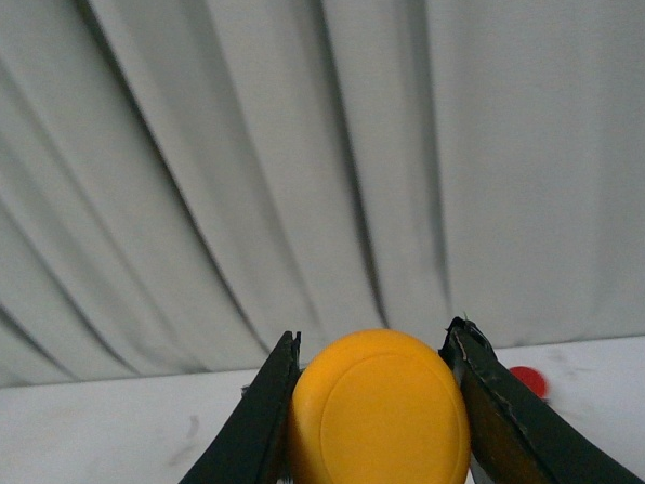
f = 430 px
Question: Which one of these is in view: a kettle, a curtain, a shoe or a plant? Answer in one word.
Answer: Curtain

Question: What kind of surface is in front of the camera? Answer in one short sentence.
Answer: It is a flat white surface with a few faint marks.

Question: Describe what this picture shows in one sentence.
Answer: Two black gripper fingers are on either side of a round orange-yellow object, with a small red round object partly hidden behind the right finger.

Question: Please tell me the depth of the point at pixel <379, 415> as seen from the camera. [inches] Use a full sentence.
Answer: The distance from the camera to the point at pixel <379, 415> is 3.0 in.

